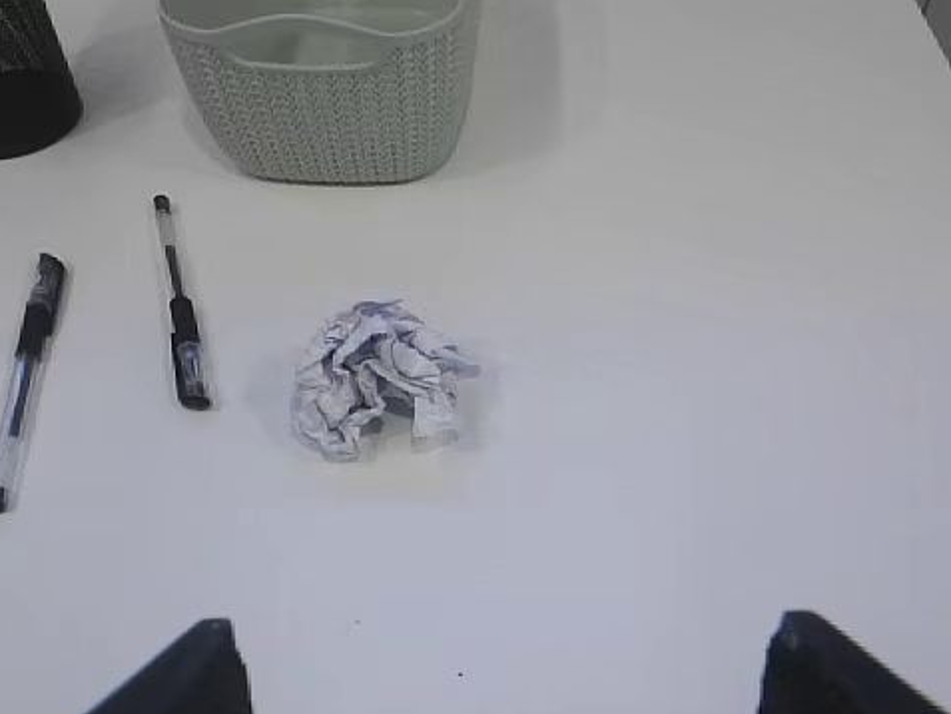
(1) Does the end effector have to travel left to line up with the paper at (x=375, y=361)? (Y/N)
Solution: Y
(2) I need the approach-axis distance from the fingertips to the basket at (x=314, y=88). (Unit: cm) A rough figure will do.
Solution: Still 40 centimetres.
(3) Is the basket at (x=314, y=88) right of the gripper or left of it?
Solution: Left, no doubt.
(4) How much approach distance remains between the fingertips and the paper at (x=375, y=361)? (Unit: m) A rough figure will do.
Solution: That'd be 0.27 metres.
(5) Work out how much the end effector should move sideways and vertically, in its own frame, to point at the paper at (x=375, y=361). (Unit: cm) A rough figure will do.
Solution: Move the gripper 5 centimetres to the left and 6 centimetres down.
